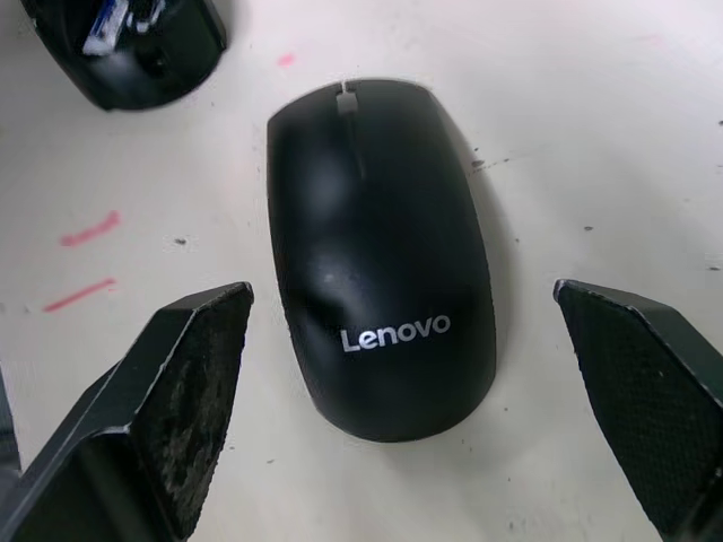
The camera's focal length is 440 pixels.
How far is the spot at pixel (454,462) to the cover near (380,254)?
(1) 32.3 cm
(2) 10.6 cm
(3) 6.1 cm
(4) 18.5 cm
(3)
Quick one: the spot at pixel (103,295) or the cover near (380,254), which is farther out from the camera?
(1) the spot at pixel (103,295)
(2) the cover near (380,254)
(1)
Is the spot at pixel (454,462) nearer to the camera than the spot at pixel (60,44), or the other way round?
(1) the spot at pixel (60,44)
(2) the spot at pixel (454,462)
(2)
